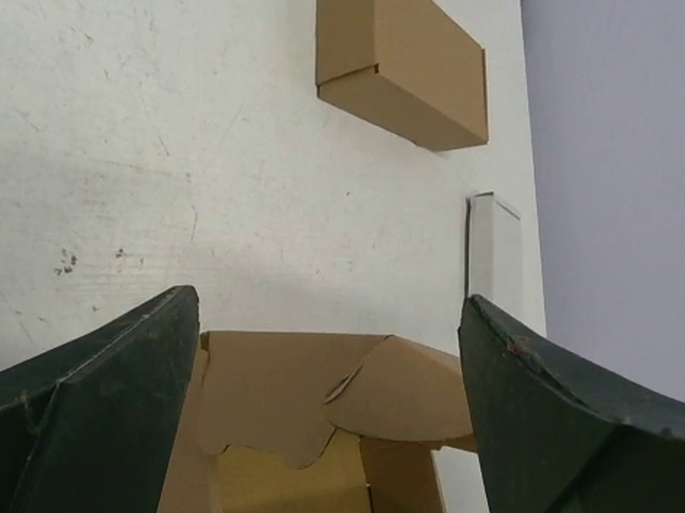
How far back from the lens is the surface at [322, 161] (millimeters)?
Depth: 397 millimeters.
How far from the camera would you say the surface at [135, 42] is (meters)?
Estimated at 0.285 meters.
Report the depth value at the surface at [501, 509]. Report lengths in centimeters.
10.8 centimeters or so.
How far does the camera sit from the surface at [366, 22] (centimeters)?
About 37.5 centimeters from the camera.
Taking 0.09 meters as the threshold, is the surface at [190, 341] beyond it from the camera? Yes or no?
Yes.
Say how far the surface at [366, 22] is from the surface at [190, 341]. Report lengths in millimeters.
Roughly 296 millimeters.
